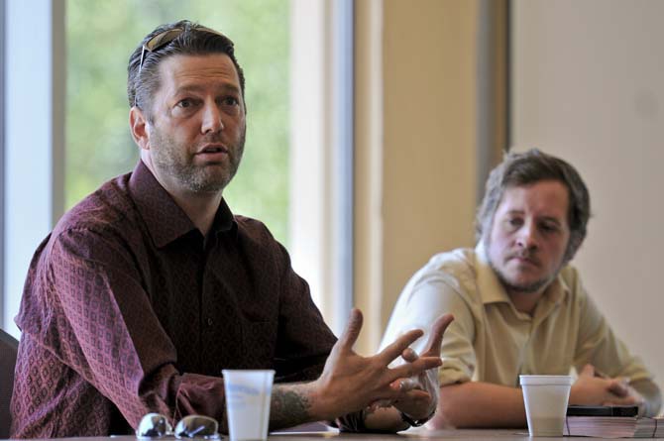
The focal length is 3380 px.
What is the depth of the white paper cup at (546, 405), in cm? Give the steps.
Opposite edges: (546, 375), (546, 436)
Real span ≈ 7.4 cm
Apparent span = 436 - 375 = 61 px
Distance from the camera = focal length · real span / apparent span = 3380 · 7.4 / 61 = 410.0 cm
